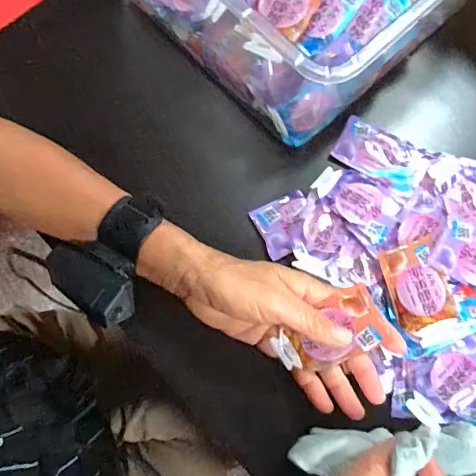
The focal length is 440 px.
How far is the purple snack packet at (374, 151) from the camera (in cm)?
38.6
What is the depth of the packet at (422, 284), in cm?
34.3
